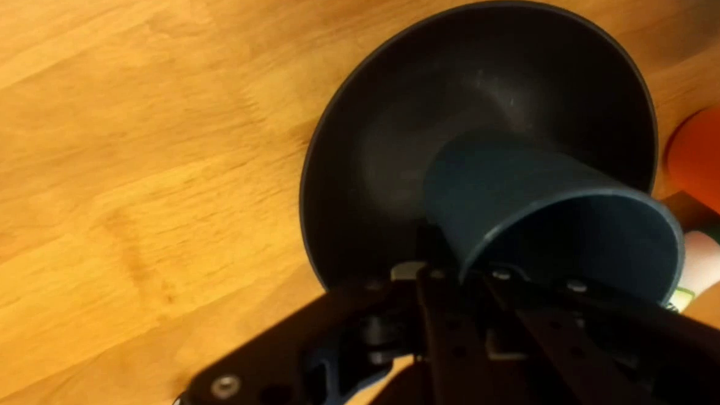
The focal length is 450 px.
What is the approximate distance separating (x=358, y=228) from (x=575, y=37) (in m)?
0.136

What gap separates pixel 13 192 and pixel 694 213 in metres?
0.420

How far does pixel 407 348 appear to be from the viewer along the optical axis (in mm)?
125

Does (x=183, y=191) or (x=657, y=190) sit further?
(x=657, y=190)

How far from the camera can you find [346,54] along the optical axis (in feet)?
0.773

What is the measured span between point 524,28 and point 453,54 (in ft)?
0.123

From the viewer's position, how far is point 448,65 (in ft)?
0.757

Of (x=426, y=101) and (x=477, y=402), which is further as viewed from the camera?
(x=426, y=101)

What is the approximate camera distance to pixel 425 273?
0.129 metres

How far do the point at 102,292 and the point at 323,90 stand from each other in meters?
0.178

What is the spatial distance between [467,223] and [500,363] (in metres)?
0.055

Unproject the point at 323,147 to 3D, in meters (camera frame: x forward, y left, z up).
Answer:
(0.195, 0.016, 0.024)

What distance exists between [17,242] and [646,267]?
301 mm

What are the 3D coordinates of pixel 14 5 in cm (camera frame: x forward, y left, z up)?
(20.5, 15.6, 9.0)

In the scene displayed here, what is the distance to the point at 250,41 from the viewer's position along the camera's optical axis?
22.6cm

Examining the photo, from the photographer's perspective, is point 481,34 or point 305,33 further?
point 305,33

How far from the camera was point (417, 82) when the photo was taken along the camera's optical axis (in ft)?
0.775

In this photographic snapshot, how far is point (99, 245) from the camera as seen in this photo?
0.255m

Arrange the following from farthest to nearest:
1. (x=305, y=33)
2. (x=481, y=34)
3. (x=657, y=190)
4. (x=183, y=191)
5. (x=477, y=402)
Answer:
(x=657, y=190) → (x=183, y=191) → (x=305, y=33) → (x=481, y=34) → (x=477, y=402)

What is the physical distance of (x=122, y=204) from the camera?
0.248m

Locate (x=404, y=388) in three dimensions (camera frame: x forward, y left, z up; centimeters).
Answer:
(8.8, -0.9, -3.6)

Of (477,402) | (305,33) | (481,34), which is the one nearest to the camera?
(477,402)

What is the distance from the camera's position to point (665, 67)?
26.6cm
